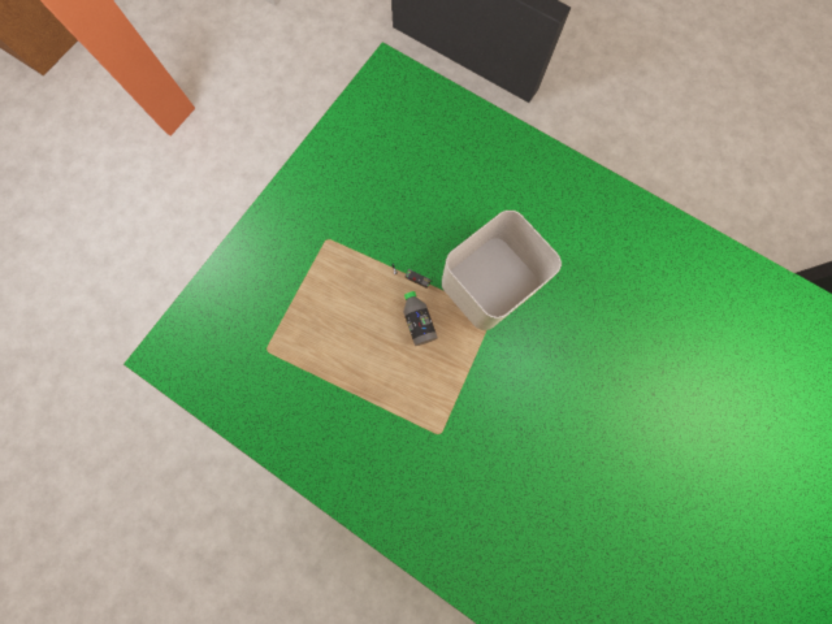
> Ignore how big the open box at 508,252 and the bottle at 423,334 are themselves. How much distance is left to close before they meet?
about 6.6cm
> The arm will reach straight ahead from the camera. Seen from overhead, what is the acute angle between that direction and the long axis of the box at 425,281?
about 64°
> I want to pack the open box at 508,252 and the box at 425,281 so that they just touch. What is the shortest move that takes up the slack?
about 3.0cm
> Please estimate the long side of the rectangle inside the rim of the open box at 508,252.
about 21.2cm
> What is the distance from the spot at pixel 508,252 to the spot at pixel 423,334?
about 33.2cm
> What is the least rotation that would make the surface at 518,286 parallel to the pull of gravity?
about 90°
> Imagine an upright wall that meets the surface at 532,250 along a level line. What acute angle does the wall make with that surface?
about 0°
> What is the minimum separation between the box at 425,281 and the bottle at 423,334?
about 2.9cm
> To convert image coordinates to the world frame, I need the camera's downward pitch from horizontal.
about 78°
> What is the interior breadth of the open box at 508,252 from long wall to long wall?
about 18.3cm
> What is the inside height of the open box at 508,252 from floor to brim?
about 16.6cm
